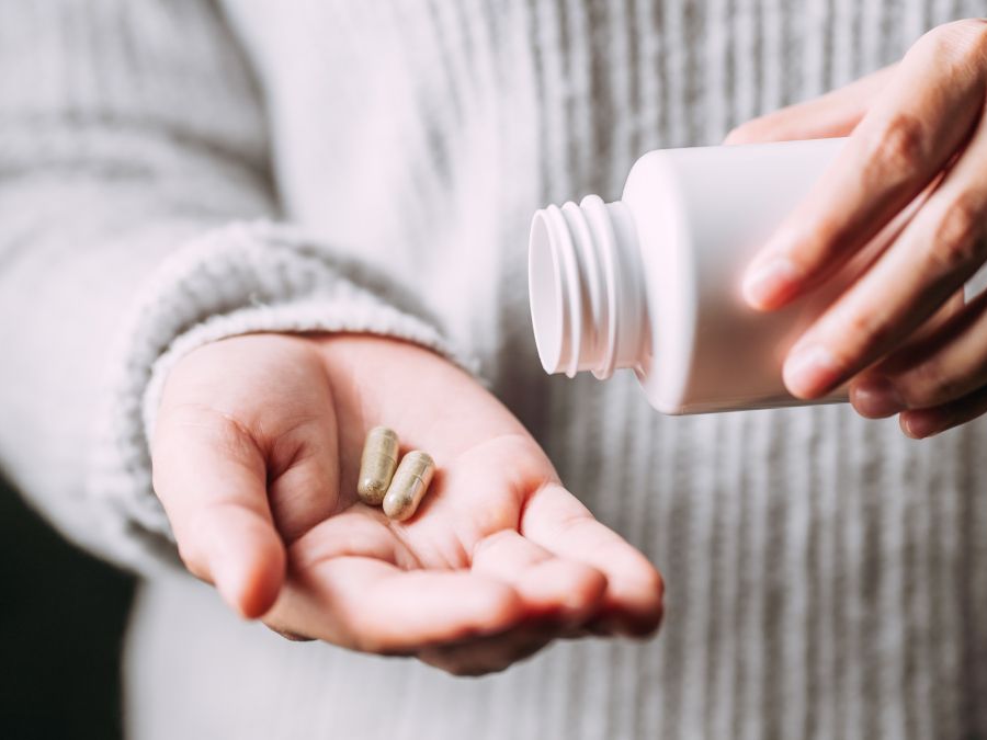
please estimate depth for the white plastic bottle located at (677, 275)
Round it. About 12 inches
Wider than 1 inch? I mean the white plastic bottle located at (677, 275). Yes
